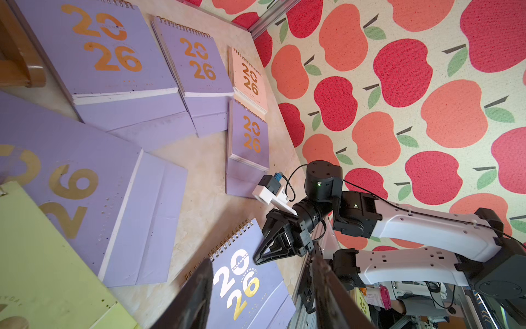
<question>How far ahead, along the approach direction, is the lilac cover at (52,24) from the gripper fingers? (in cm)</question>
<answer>Estimated 18.9 cm.</answer>
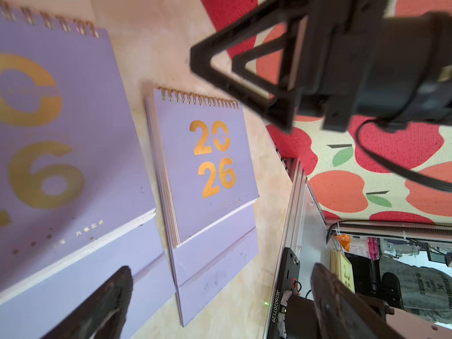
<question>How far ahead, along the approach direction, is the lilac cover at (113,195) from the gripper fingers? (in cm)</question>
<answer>Estimated 5.4 cm.</answer>
